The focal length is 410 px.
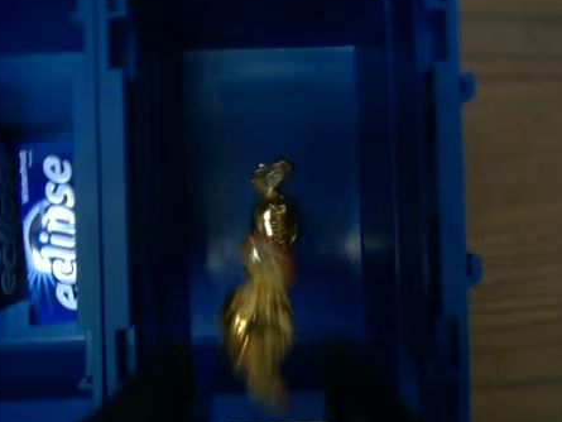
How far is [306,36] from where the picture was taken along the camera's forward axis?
184 mm

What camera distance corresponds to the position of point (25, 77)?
18.4cm

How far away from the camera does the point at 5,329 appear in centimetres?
18.1

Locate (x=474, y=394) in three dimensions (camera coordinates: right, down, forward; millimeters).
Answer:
(92, 88, 201)

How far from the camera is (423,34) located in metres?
0.122

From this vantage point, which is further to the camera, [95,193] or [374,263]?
[374,263]

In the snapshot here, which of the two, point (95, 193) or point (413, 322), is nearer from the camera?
point (95, 193)

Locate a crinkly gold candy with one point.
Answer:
(264, 284)

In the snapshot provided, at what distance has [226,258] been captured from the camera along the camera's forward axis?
0.621 feet

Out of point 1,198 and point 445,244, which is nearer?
point 445,244

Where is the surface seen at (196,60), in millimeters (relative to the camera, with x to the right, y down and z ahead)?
(-40, -70, 191)

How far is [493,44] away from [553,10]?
0.116 ft

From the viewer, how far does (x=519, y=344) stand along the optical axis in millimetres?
203

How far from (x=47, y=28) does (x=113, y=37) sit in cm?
7.5

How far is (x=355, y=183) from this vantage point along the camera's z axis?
0.195 m

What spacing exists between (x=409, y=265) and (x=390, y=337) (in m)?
0.034

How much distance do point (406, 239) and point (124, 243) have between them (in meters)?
0.089

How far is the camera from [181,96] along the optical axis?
7.31 inches
